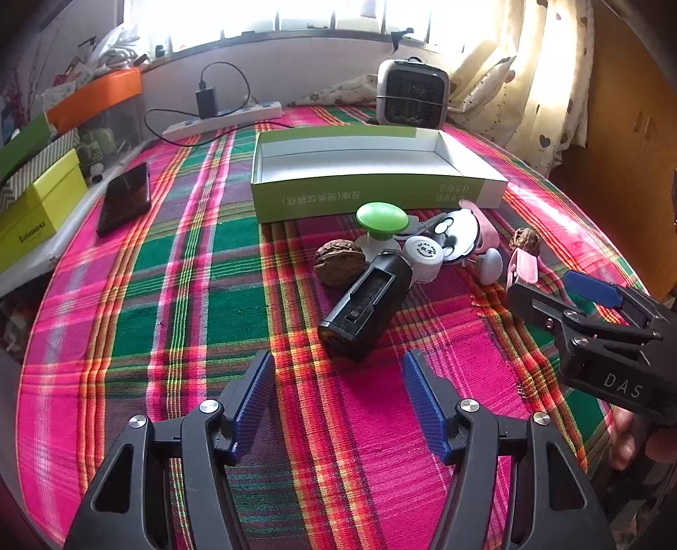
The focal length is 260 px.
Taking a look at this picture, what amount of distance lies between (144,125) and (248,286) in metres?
0.682

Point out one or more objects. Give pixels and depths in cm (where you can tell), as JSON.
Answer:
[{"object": "black case", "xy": [364, 305], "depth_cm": 12.5}, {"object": "green-and-white box", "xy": [372, 169]}]

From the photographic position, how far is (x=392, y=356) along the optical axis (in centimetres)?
12.9

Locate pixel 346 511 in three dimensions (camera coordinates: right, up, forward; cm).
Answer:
(0.3, -9.4, 8.0)

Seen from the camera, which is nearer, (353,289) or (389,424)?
(389,424)

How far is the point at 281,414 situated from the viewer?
0.108m

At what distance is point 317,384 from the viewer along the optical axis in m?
0.118

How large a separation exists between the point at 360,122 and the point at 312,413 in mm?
477

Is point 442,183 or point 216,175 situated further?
point 216,175

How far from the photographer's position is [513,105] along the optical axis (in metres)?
0.538

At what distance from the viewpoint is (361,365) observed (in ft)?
0.411

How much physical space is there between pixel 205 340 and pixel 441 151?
13.69 inches

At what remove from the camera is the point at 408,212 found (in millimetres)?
212

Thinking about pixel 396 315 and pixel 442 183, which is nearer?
pixel 396 315

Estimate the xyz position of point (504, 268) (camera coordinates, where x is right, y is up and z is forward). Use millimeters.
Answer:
(130, 15, 175)

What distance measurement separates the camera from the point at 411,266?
14.5cm

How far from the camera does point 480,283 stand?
16.3 centimetres

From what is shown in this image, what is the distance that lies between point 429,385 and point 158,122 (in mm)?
775
